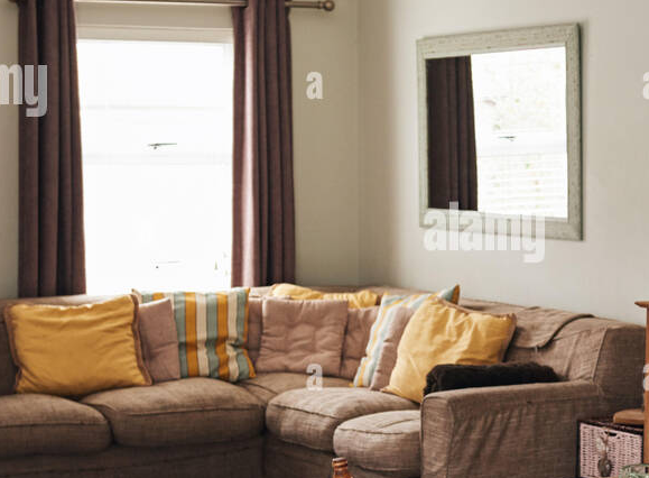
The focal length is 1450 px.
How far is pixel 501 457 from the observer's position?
5328 millimetres

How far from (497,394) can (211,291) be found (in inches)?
88.9

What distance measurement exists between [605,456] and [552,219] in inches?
53.6

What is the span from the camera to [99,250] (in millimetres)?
7479

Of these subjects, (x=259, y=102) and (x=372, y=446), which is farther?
(x=259, y=102)

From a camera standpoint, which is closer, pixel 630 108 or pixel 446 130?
pixel 630 108

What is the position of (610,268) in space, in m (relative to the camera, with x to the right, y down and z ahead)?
(1.19, 0.12, 5.94)

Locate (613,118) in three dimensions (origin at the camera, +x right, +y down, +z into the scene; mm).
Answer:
(1189, -499, 5904)

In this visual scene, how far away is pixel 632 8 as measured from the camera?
5763mm

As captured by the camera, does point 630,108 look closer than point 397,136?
Yes

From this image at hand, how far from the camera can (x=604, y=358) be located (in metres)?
5.56

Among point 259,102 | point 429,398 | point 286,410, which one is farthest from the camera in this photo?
point 259,102

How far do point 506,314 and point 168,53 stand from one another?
97.1 inches

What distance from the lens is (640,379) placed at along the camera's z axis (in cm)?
558

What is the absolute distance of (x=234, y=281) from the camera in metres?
7.61

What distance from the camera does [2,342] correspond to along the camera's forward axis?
22.1 feet

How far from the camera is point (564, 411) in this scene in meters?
5.44

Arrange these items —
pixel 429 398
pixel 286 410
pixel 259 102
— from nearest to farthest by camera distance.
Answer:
pixel 429 398
pixel 286 410
pixel 259 102

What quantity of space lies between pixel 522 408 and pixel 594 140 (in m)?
1.30

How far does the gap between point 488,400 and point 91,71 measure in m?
3.11

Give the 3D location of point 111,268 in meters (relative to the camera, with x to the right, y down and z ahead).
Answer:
(-1.07, 0.15, 7.51)

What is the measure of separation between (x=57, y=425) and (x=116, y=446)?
0.94 feet

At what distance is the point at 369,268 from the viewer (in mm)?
7887
